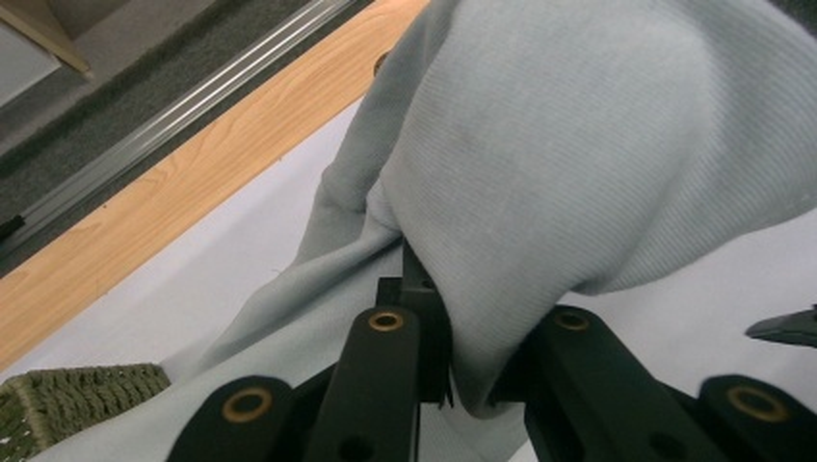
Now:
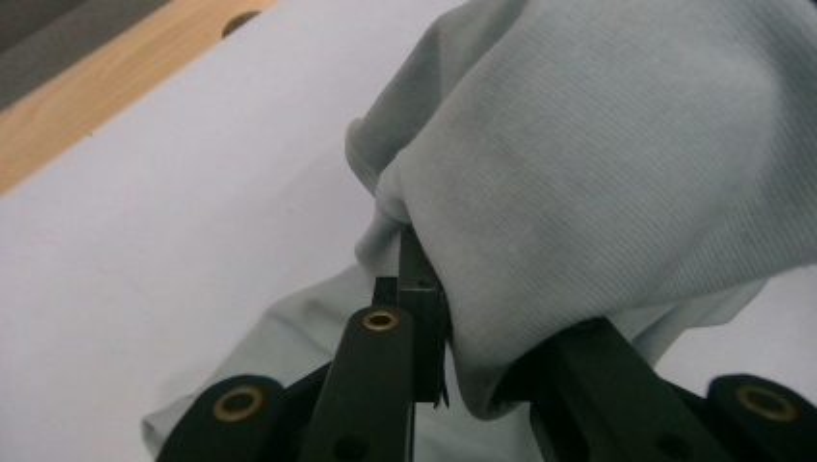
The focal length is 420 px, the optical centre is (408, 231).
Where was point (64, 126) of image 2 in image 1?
[252, 142]
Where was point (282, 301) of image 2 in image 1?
hidden
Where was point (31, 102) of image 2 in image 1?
[227, 119]
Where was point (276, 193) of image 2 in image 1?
hidden
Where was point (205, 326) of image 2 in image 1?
hidden
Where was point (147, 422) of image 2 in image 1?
hidden
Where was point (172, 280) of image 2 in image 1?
hidden
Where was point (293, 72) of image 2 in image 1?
hidden
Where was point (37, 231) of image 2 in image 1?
[247, 234]
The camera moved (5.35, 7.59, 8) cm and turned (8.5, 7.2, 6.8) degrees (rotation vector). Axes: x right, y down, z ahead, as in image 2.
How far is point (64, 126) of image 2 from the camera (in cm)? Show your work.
In image 1: (252, 142)
Lens distortion: small
With the camera's turn undone = (252, 142) rotated by (-8.5, -7.2, -6.8) degrees = (186, 225)
Parallax in x = 186 - 64 = 122 px
Pixels from centre = 186 - 408 = -222 px
Depth = (focal length · move right - pixels from centre · move ahead) / parallax = (420 · 5.35 - (-222) · 8) / 122 = (2247 - (-1776)) / 122 = 4023 / 122 = 33.0 cm
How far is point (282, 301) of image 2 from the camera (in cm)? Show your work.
In image 1: hidden, so can't triangulate
Depth ≈ 24.4 cm
